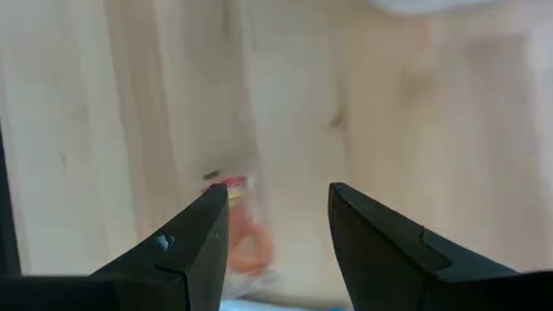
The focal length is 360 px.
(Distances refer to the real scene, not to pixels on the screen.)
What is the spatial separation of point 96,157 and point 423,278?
175mm

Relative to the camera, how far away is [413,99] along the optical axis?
0.18 m

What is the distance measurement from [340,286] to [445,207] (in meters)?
0.07

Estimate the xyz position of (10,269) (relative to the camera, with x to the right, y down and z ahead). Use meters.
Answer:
(-0.149, 0.064, 0.194)

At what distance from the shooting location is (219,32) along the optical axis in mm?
180

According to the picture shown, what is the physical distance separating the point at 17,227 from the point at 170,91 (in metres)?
0.12

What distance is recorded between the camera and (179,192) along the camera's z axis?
0.613 feet

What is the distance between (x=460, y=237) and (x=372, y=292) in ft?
0.40

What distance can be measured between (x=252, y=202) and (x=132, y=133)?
0.07 m

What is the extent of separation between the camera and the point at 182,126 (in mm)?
184

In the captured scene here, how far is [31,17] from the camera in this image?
0.18 metres

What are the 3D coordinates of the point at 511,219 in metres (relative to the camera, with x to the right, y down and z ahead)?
(0.112, 0.030, 0.180)

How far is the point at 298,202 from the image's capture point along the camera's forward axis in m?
0.18

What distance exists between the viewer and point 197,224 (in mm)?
77

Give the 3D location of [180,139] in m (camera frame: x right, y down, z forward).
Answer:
(-0.050, -0.008, 0.185)

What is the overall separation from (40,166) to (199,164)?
0.293 ft

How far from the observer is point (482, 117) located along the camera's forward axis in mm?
177

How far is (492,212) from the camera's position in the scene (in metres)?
0.18
